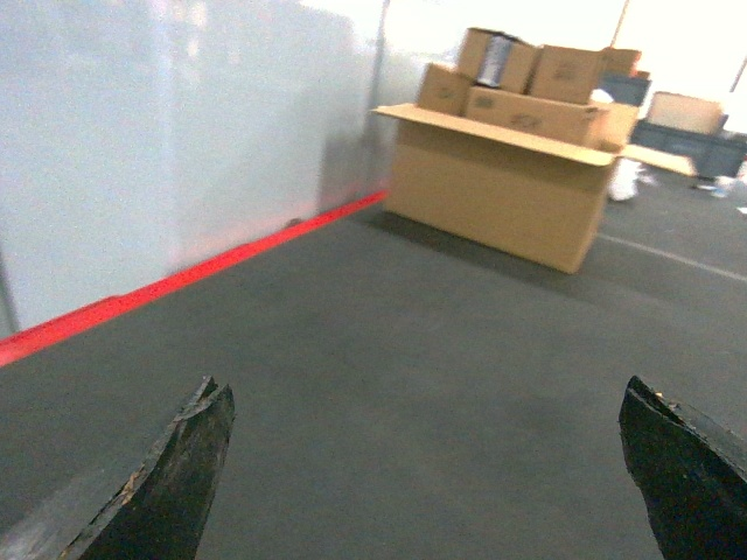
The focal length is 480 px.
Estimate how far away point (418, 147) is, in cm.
105.4
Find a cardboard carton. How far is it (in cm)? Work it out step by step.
Location: (566, 76)
Endpoints: (536, 69), (599, 79)
Size in pixels = √((599 − 536)² + (79 − 69)²) = 64 px
Physical size ≈ 12.4 cm
Distance = focal length × physical size / size in pixels = 480 × 12.4 / 64 = 93.0 cm
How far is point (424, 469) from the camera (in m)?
0.462
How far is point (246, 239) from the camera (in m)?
0.881
